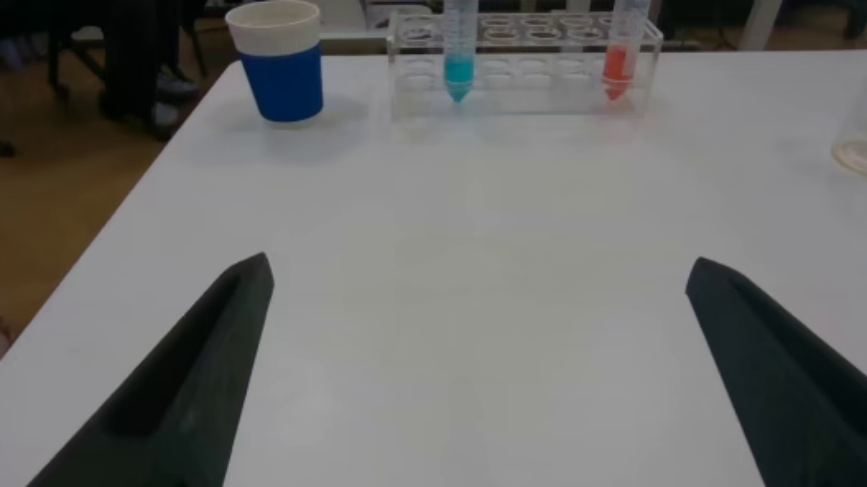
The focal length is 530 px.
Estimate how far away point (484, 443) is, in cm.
25.0
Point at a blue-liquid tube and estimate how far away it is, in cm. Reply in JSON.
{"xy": [464, 25], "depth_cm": 44.7}
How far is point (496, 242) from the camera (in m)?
0.359
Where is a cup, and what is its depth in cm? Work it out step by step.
Location: (277, 84)
Endpoints: (242, 63), (319, 60)
Apparent span = sqrt((319 - 242)**2 + (63 - 60)**2) = 77 px
True span ~ 6.3 cm
Distance from the camera = focal length * true span / apparent span = 530 * 6.3 / 77 = 43.4 cm
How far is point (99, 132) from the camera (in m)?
2.045
